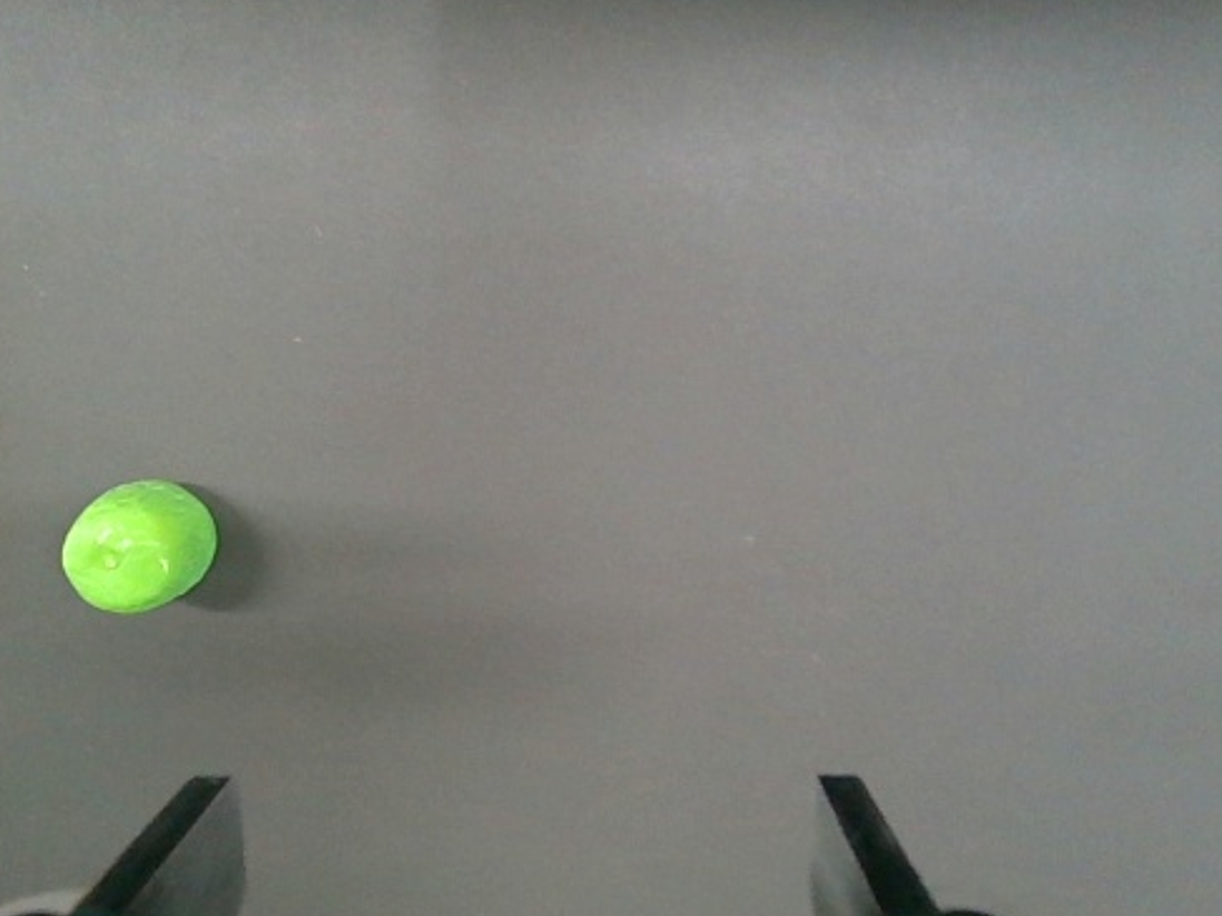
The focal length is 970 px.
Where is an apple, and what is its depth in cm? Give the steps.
Location: (139, 545)
Endpoints: (72, 581), (208, 512)
Apparent span = √((208 - 72)² + (581 - 512)²) = 153 px
Physical span ≈ 8.1 cm
Distance = focal length × physical span / apparent span = 970 × 8.1 / 153 = 51.4 cm
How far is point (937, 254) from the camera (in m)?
0.55
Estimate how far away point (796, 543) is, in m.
0.58
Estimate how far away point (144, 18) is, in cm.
53.3
